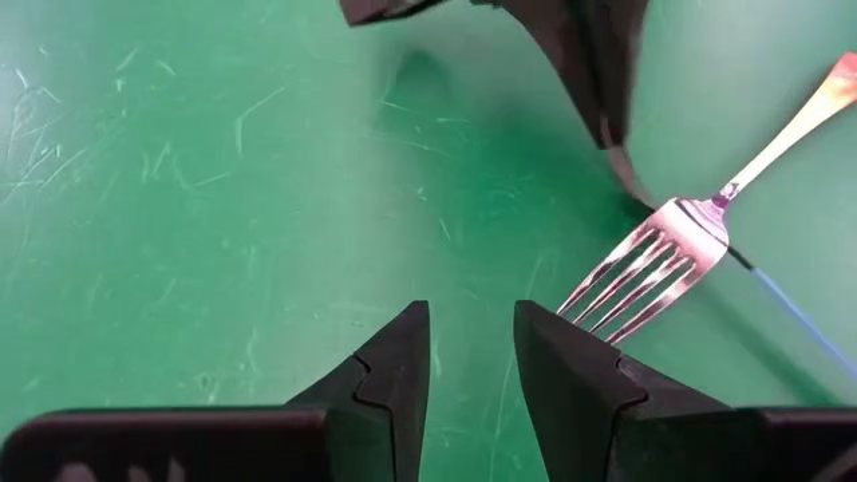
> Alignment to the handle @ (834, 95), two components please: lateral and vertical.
Right 16.9 centimeters / up 5.3 centimeters
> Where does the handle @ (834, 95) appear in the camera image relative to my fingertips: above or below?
Above
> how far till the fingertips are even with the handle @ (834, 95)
About 10.7 centimeters
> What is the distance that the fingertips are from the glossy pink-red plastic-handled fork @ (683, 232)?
About 10.0 centimeters
